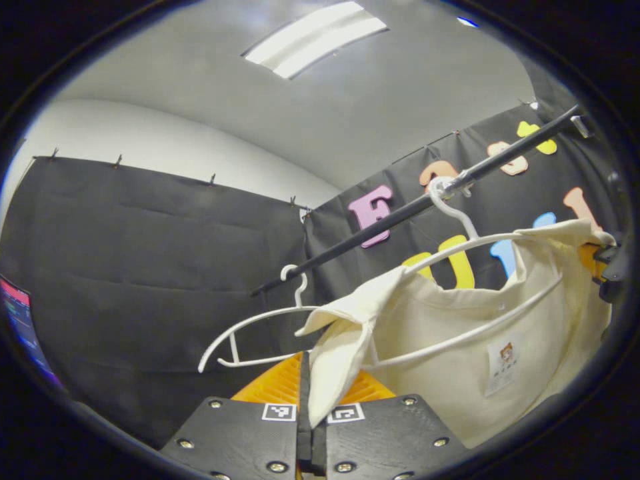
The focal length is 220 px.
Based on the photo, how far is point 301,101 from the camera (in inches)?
76.72

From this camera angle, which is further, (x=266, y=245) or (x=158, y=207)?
(x=266, y=245)

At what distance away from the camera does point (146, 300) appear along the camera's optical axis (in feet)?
1.963

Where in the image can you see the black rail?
(419,203)

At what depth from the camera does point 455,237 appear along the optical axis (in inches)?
33.17

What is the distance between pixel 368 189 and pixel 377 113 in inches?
62.23

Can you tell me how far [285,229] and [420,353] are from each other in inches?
53.82

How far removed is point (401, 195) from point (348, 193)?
0.410 meters

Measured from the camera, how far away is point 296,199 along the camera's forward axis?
5.923 ft

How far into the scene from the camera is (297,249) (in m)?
1.402

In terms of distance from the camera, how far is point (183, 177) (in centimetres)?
110.3

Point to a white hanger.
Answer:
(471, 243)

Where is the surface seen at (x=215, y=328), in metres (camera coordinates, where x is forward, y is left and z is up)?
(0.744, 0.432, -0.420)

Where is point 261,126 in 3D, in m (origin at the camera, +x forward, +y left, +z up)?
(2.289, 0.735, 1.651)

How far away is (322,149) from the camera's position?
2732 mm

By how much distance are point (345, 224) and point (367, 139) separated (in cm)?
187.6

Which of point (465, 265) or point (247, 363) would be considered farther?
point (465, 265)

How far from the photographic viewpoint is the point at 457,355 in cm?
13.8

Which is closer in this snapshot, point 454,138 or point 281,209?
point 454,138

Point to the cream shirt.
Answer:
(471, 341)
